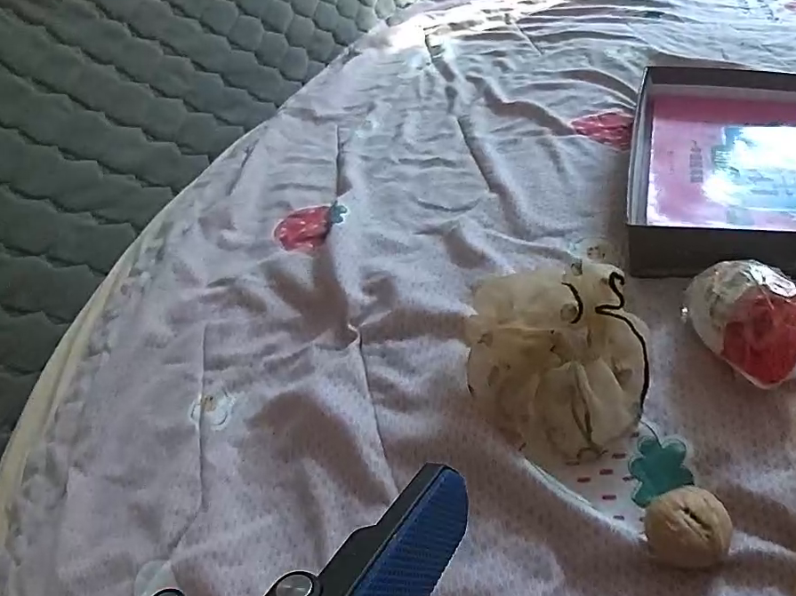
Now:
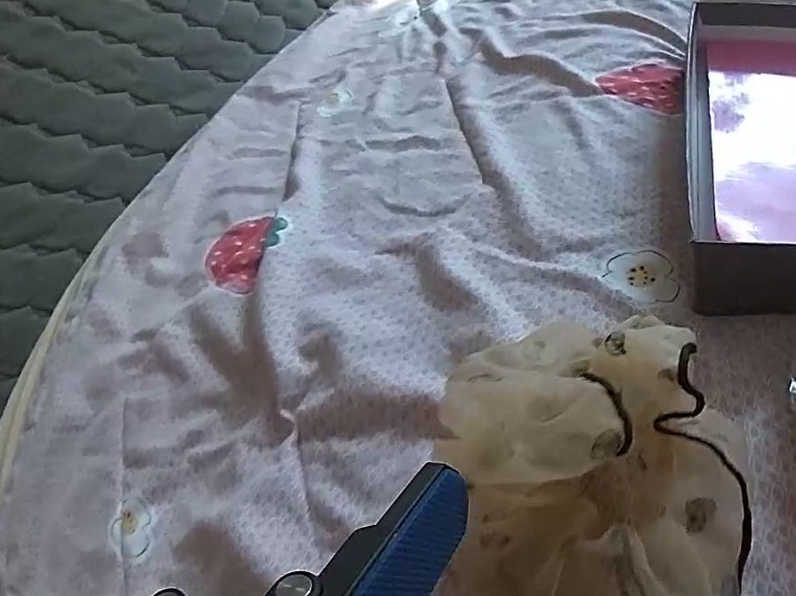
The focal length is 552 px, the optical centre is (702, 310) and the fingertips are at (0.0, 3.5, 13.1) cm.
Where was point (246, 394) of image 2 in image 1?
[317, 319]
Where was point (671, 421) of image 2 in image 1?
[606, 309]
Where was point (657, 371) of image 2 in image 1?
[598, 279]
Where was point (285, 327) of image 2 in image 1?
[351, 274]
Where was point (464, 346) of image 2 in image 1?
[480, 285]
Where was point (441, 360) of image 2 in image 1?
[464, 295]
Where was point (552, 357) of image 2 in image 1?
[541, 276]
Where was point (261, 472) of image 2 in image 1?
[332, 362]
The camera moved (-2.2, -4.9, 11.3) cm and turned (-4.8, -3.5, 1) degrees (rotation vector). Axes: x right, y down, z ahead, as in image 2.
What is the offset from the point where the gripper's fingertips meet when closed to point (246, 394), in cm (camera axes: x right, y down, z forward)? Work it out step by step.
In image 1: (317, 319)
Lens distortion: too large to triangulate
Depth ≈ 16.7 cm
Right of the camera ≈ -18.8 cm
Down from the camera ≈ 3.5 cm
Offset = (right, down, depth) - fingertips = (-18.8, 3.5, 16.7) - (0.0, 3.5, 13.1) = (-18.8, 0.0, 3.6) cm
Between the fingers? no
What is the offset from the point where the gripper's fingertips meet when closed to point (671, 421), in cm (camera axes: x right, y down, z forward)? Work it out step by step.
In image 1: (606, 309)
Lens distortion: small
With the camera's turn undone = (606, 309) rotated by (4.8, 3.5, -1) degrees = (640, 264)
Shift in y = 264 - 421 = -157 px
Pixels from centre = 264 - 310 = -46 px
Depth = (focal length · move down - pixels from centre · move ahead) / shift = (552 · (-4.9) - (-46) · 11.3) / (-157) = (-2704.8 - (-519.8)) / (-157) = -2185 / (-157) = 13.9 cm
Right of the camera = (x - centre x) · depth / focal length = (671 - 702) · 13.9 / 552 = -0.8 cm
Down from the camera = (y - centre y) · depth / focal length = (421 - 310) · 13.9 / 552 = 2.8 cm
Offset = (right, down, depth) - fingertips = (-0.8, 2.8, 13.9) - (0.0, 3.5, 13.1) = (-0.8, -0.7, 0.8) cm
Between the fingers? maybe
